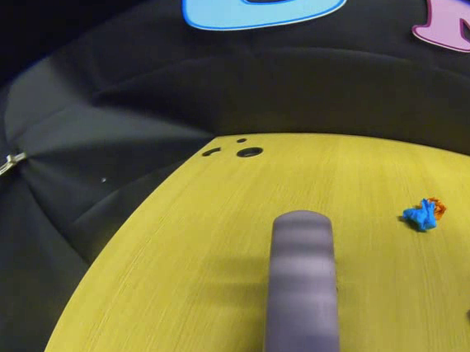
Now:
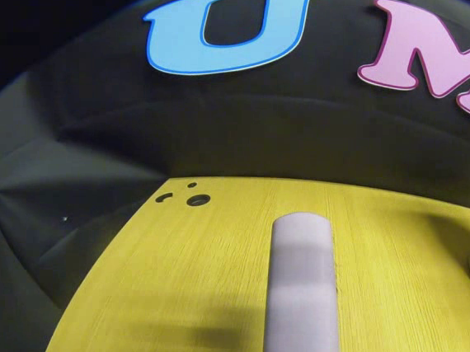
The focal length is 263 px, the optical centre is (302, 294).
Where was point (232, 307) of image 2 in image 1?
hidden
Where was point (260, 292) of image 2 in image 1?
hidden
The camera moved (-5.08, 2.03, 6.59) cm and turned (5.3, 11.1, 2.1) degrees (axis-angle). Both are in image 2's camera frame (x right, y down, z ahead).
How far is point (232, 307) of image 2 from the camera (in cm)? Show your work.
Match in image 1: hidden, so can't triangulate
Depth by eye ~ 34.0 cm
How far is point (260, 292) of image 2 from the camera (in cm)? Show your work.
Match in image 1: hidden, so can't triangulate
Depth by eye ~ 36.1 cm
